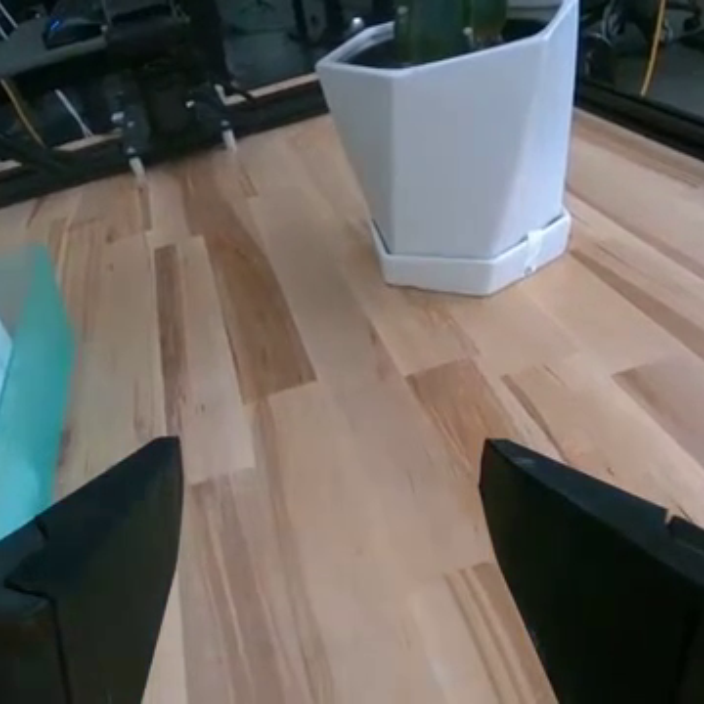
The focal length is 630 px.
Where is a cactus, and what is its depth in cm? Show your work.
Position in the image: (429, 40)
Edges: (396, 33), (499, 33)
Size in pixels = 499 - 396 = 103 px
Actual size ≈ 5.8 cm
Depth = focal length × actual size / size in pixels = 630 × 5.8 / 103 = 35.5 cm
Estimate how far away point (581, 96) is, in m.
0.578
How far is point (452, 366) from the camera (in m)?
0.341
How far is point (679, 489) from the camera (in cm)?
25.4
